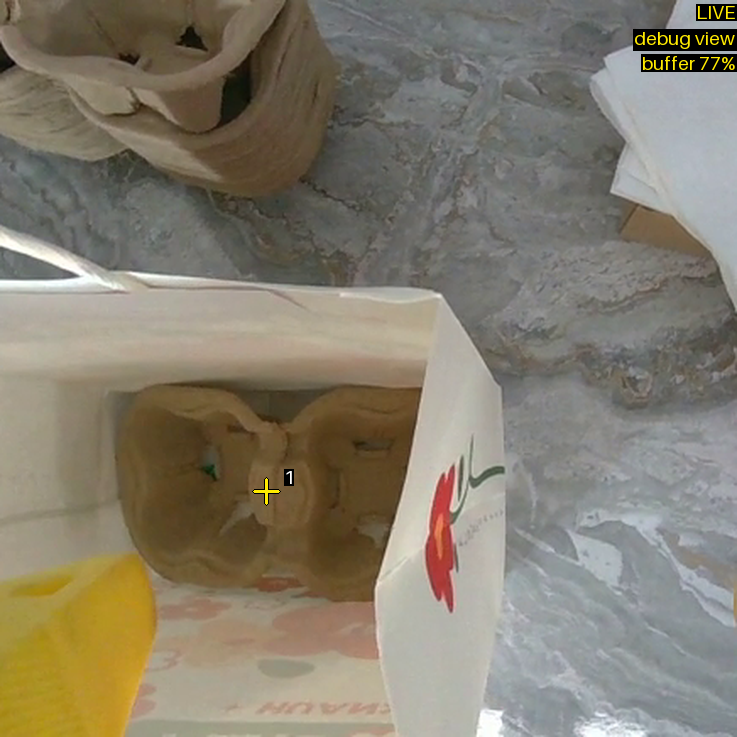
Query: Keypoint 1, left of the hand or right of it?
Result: Left
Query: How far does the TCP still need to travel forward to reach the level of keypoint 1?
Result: 7.4 inches
